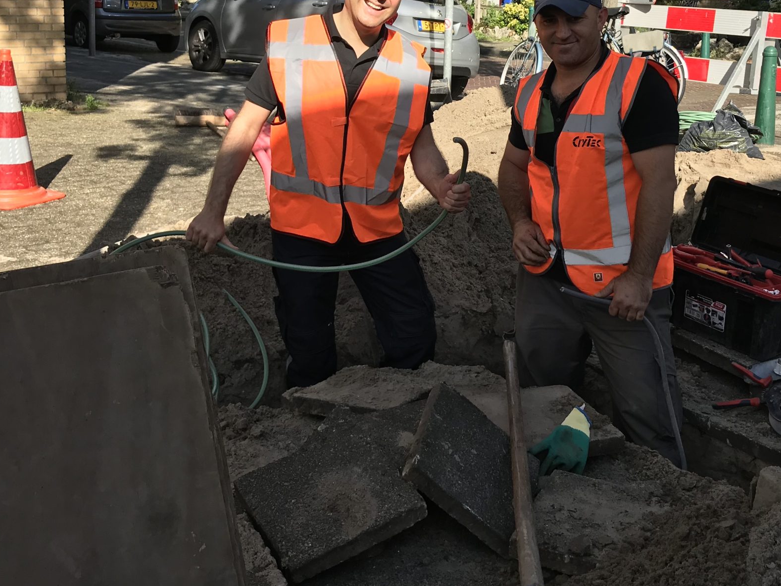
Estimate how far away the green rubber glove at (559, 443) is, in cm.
338.1
